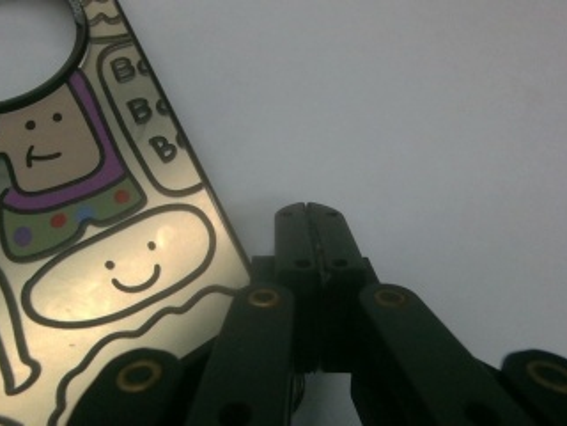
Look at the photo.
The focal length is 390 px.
- depth to the flat phone case @ (43, 231): 8.9 cm.
- depth to the point at (560, 128): 15.3 cm.
- lens-to-point at (263, 212) distance: 11.9 cm.
- distance from camera to the point at (365, 201): 12.6 cm.
- the point at (94, 181) z-depth: 9.4 cm.
- distance from the point at (263, 212) to the flat phone case @ (43, 231): 5.9 cm.
